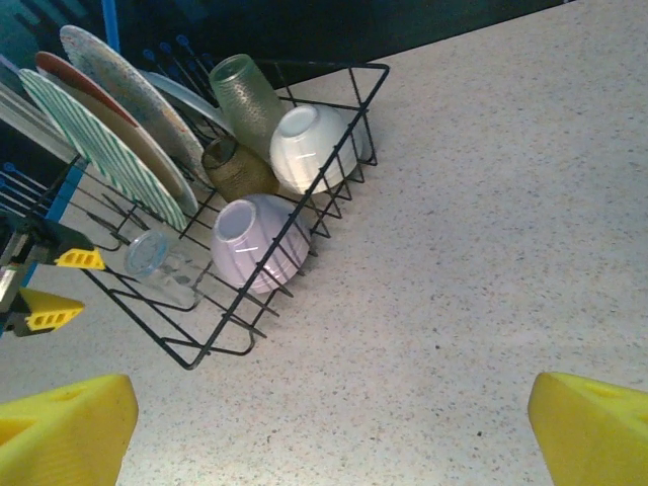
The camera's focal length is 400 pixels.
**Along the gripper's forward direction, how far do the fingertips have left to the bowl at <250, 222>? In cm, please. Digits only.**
30.2

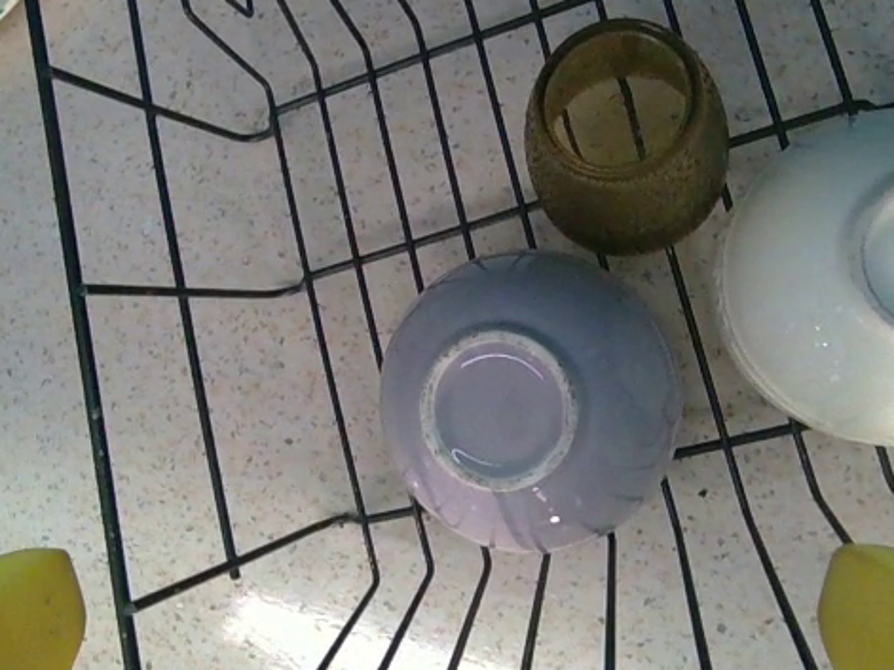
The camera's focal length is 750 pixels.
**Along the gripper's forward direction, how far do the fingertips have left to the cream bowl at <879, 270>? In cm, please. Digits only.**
12.3

